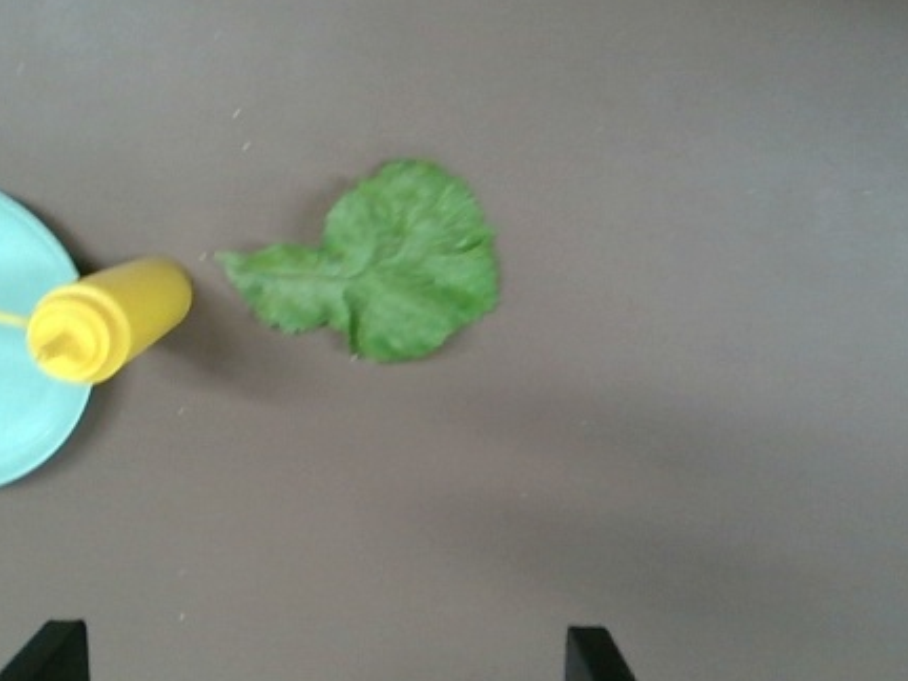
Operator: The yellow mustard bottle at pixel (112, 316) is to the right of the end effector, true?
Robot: no
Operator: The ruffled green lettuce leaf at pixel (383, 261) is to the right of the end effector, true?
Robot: yes
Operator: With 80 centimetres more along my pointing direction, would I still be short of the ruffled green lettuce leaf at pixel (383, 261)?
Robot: no
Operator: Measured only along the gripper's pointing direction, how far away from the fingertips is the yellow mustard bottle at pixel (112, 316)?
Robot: 236 millimetres
